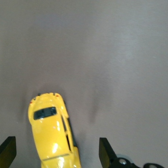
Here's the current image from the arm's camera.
claw tip to the car at (50, 132) distance (centimetres):
1.6
